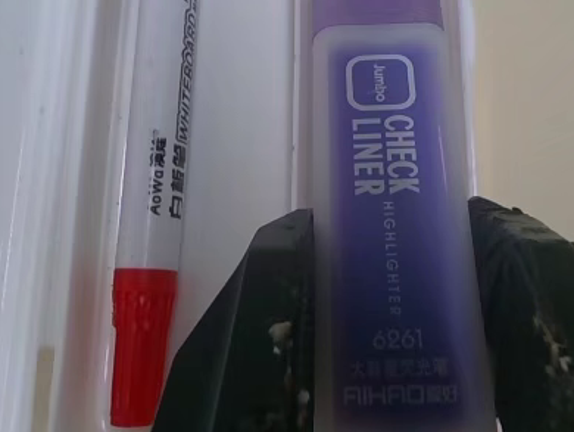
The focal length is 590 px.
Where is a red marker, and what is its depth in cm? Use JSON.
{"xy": [159, 232], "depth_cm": 13.5}
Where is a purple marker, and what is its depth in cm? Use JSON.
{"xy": [389, 246], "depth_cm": 8.3}
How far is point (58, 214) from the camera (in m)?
0.135
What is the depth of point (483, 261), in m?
0.084
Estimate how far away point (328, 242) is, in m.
0.086
